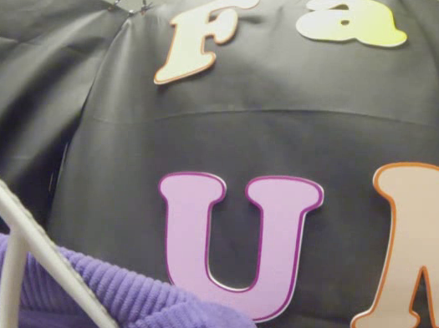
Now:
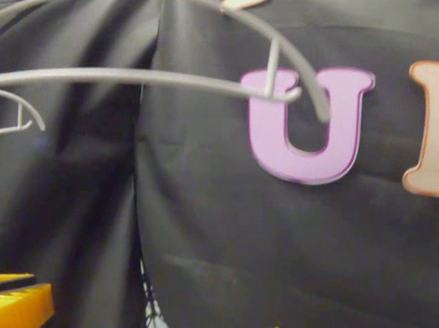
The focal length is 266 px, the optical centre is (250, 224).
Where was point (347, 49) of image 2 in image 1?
[293, 143]
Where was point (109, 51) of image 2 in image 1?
[29, 127]
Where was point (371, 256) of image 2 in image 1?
out of view
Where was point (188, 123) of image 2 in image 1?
[101, 231]
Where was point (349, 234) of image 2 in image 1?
out of view
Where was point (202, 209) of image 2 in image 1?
out of view
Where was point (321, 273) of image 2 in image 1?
out of view
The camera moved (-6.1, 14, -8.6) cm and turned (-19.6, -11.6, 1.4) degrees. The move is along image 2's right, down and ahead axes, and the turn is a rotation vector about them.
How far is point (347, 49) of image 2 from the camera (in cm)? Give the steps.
Same point in image 1: (293, 143)
Lens distortion: too large to triangulate
Estimated depth ~ 40.5 cm
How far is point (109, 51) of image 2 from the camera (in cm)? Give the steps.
Same point in image 1: (29, 127)
Lens distortion: too large to triangulate
Estimated depth ~ 49.0 cm
